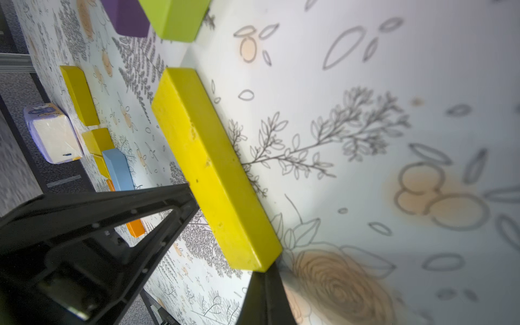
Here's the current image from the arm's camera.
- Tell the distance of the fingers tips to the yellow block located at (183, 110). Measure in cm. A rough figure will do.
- 8 cm.
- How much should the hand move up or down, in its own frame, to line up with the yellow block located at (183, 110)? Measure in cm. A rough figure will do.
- Up by 7 cm.
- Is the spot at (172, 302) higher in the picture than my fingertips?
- No.
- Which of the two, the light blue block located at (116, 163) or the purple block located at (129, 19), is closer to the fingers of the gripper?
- The purple block.
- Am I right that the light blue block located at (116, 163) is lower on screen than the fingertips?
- No.
